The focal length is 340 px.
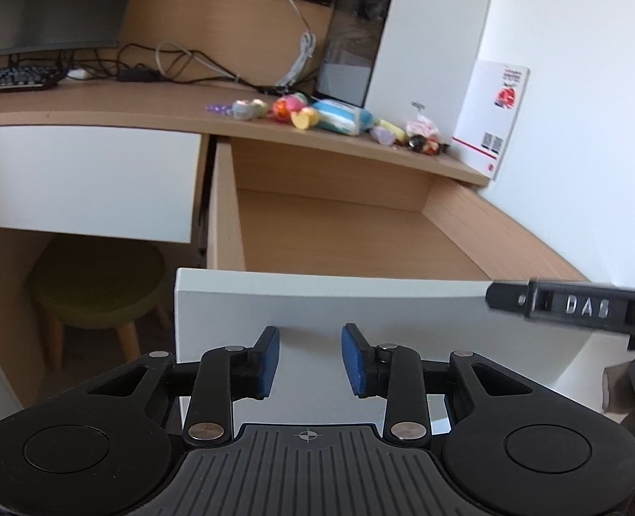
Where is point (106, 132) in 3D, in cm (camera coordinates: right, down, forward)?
(-25.2, -14.9, 33.3)

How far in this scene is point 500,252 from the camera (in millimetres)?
497

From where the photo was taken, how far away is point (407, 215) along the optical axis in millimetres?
628

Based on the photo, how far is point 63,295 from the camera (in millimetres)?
629

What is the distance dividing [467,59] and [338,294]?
670mm

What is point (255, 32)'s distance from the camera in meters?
0.765

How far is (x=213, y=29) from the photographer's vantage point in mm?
723

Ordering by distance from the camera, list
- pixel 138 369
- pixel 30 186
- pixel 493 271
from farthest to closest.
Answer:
pixel 493 271, pixel 30 186, pixel 138 369

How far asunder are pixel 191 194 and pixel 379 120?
337 millimetres

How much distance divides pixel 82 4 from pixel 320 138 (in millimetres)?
687

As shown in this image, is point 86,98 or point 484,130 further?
point 484,130

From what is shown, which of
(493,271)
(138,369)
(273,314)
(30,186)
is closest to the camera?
(138,369)

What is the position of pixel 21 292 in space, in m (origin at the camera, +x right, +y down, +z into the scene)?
(-0.711, 0.088, 0.592)

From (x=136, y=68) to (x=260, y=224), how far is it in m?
0.611

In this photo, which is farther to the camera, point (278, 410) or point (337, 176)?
point (337, 176)

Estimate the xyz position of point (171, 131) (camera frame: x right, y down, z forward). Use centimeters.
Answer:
(-17.5, -15.1, 36.6)

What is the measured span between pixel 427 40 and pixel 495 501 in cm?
68.5

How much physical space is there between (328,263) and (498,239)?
11.52 inches

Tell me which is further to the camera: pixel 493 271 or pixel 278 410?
pixel 493 271

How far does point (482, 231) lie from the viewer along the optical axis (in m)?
0.528

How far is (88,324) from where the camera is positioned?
628 mm

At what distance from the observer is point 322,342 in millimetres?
148

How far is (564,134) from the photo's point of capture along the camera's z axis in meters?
0.410
